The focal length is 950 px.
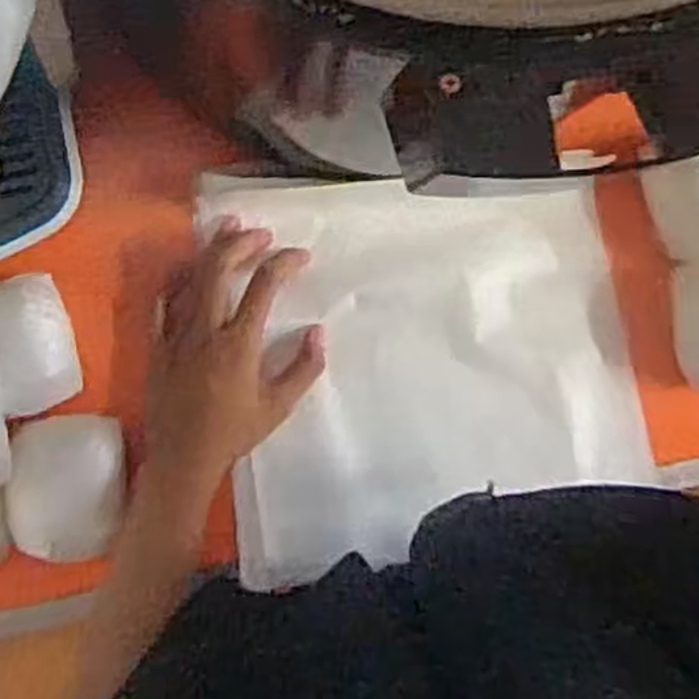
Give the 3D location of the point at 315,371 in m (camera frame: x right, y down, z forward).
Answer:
(-0.024, 0.013, 0.627)

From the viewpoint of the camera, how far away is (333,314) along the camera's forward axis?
25.26 inches

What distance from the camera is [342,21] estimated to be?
0.330 meters

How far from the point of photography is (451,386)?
0.652 metres

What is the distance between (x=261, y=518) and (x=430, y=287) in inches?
7.31

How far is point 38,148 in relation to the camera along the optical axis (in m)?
0.538

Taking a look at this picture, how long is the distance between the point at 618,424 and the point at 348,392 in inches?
6.84

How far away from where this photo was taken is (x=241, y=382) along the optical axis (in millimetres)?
600

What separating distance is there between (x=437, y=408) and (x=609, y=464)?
112 mm

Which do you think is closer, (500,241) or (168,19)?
(168,19)

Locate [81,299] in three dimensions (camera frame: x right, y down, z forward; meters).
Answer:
(-0.178, -0.031, 0.616)

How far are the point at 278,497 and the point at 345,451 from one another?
0.052 meters

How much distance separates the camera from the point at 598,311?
0.664m

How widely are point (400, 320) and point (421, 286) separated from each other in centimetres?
2.6

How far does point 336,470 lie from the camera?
64.1 cm

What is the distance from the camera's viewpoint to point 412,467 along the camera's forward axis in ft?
2.120

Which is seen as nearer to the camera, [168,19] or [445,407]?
[168,19]

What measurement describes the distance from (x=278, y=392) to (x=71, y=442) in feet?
0.440

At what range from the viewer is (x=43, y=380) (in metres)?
0.575

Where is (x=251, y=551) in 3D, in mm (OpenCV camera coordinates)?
(-65, 126, 630)
